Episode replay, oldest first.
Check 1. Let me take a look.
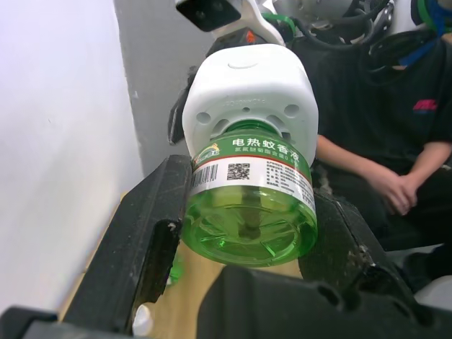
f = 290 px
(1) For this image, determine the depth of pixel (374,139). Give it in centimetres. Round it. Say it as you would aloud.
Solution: eighty-five centimetres
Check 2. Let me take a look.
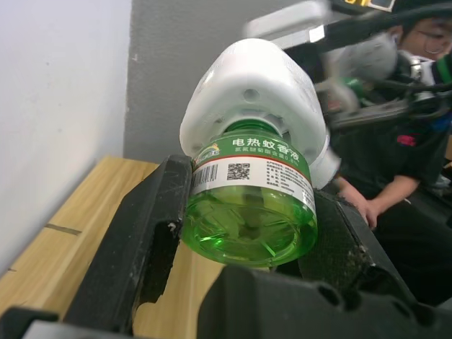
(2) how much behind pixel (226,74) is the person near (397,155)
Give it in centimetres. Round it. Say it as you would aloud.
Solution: eighty-two centimetres
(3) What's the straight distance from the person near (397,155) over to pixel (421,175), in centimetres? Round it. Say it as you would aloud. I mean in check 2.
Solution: eleven centimetres
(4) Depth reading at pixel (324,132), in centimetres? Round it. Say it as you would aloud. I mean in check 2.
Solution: eleven centimetres
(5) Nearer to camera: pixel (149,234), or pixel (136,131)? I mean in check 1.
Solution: pixel (149,234)
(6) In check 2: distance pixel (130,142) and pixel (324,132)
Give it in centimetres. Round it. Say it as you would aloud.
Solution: sixty-one centimetres
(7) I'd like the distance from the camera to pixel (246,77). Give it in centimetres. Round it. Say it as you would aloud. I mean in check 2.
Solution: ten centimetres
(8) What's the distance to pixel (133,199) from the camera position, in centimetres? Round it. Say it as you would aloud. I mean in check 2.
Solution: seven centimetres
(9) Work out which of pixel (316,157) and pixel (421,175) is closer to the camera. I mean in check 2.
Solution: pixel (316,157)
